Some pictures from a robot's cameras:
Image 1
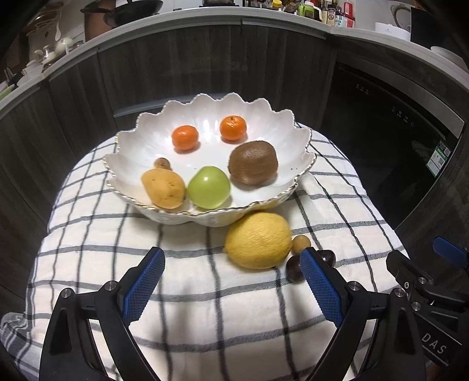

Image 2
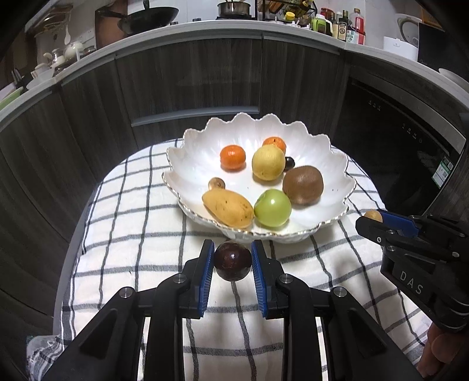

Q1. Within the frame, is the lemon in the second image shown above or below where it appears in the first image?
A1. Above

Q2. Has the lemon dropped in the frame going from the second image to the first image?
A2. Yes

